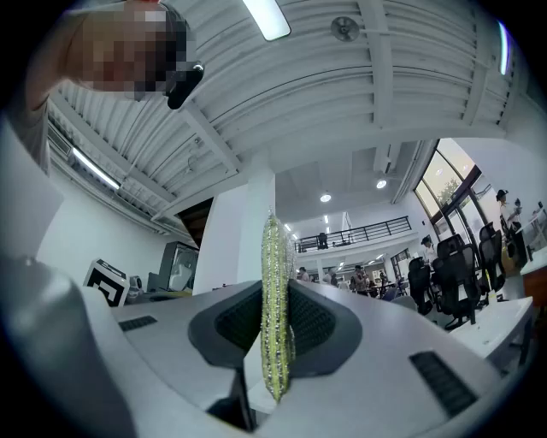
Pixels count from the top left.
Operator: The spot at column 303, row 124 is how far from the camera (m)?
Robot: About 1.26 m
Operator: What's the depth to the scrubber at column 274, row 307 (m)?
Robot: About 0.08 m
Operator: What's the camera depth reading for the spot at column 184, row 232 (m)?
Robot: About 3.18 m
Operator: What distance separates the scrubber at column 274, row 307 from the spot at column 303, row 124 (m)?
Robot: About 1.65 m
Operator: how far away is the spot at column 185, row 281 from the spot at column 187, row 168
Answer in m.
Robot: About 1.82 m
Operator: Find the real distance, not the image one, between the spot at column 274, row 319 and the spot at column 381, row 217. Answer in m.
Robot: About 6.96 m
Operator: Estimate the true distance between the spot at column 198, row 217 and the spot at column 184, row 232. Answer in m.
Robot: About 1.26 m
